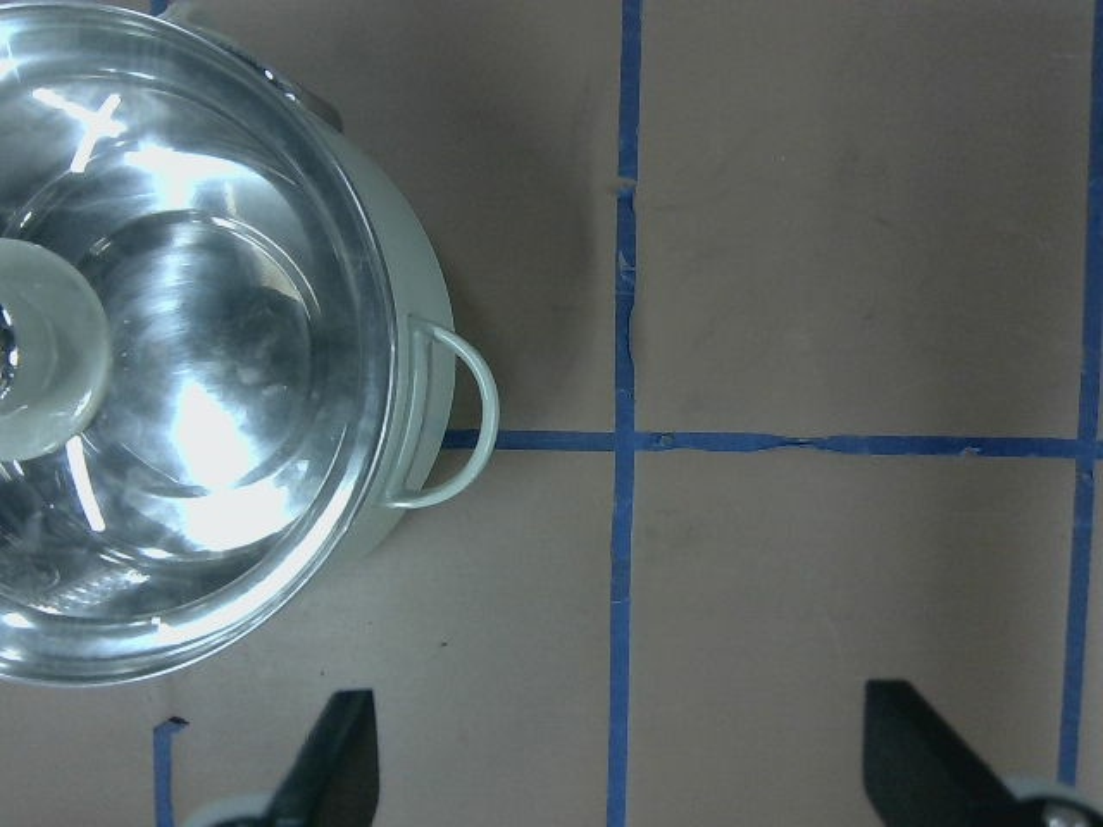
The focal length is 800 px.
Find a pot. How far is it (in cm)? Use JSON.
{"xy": [231, 348], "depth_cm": 35.8}
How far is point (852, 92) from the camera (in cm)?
39.7
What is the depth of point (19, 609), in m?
0.306
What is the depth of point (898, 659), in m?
0.413
